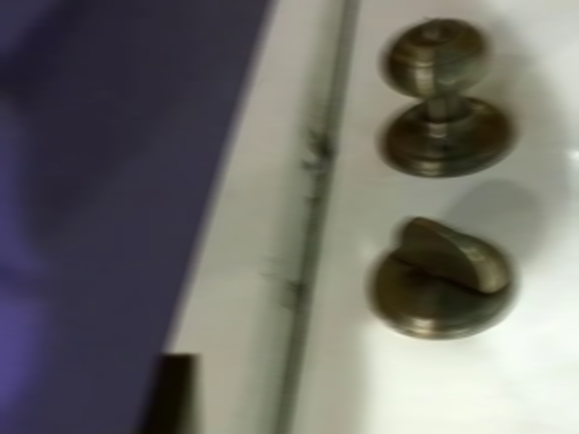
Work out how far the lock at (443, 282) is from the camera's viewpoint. 0.352 metres or so.
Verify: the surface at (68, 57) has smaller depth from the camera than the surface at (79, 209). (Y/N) N
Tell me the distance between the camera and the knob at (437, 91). Approximately 0.409 metres.
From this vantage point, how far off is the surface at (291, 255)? That's 0.386 metres.
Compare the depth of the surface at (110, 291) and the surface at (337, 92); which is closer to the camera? The surface at (110, 291) sits closer.
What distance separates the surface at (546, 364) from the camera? It's about 0.319 metres away.
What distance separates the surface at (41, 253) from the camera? It's about 0.439 metres away.
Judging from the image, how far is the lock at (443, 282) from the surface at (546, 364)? It's about 0.056 metres.
